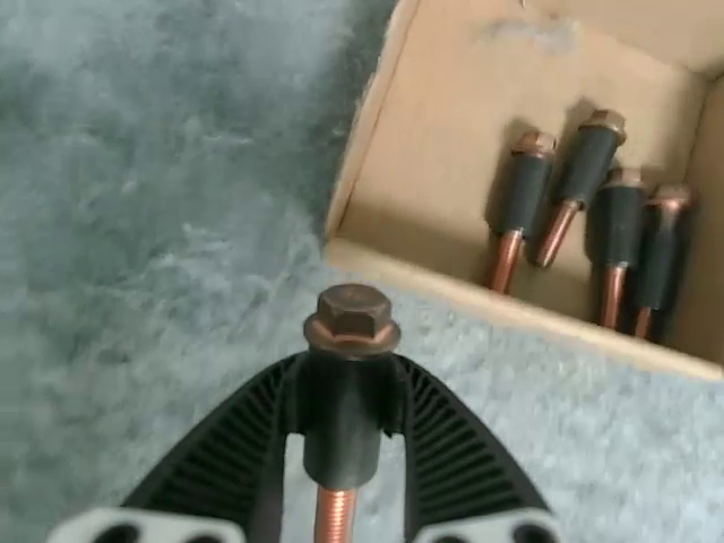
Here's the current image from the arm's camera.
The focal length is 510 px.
Operator: What's the distance from my viewpoint to the cardboard box at (487, 296)? (Unit: m) Number only.
Robot: 0.18
Operator: how far between pixel (634, 282) and the cardboard box at (487, 296)
(Unit: m) Number only.
Robot: 0.09
Operator: Pixel (196, 318) — depth? (Unit: m) Number only.
Robot: 0.22
